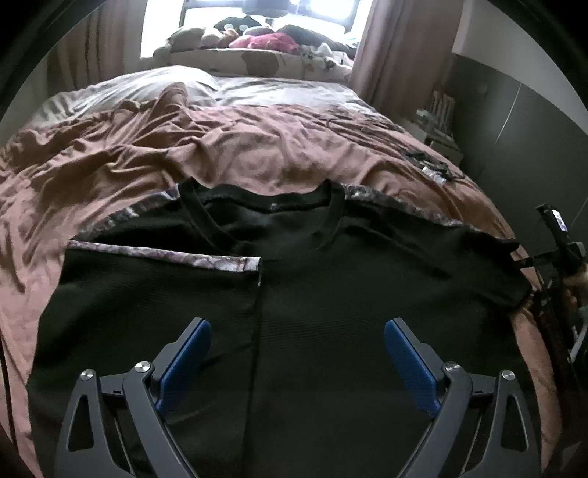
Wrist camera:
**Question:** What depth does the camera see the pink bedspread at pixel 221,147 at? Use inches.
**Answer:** ~11.1 in.

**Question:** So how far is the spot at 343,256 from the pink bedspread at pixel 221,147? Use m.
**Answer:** ~0.223 m.

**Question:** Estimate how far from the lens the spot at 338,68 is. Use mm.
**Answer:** ~979 mm.

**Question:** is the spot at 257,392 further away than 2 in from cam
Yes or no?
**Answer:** Yes.

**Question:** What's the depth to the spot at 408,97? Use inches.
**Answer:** ~41.4 in.

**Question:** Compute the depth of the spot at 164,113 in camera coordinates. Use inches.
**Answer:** ~13.2 in.

